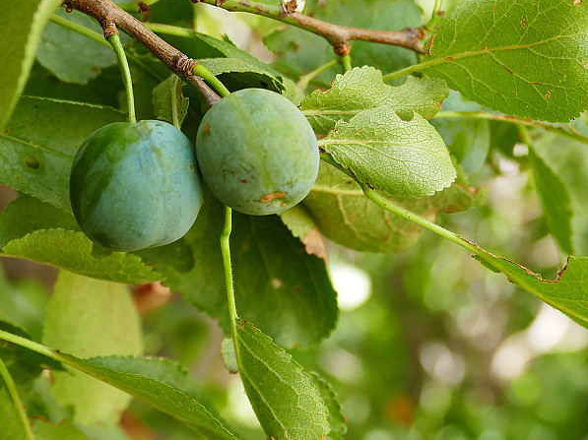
- the thin green stem at x=124, y=73 depth: 21.7cm
- the unripe plum at x=135, y=185 depth (from camera): 20.3cm
- pixel x=360, y=228 depth: 28.1cm
- camera-to-pixel x=331, y=125 distance: 23.1cm
- estimated depth of the green leaf at x=534, y=44: 24.0cm
- spatial distance the unripe plum at x=135, y=185 to the green leaf at x=534, y=44: 10.6cm
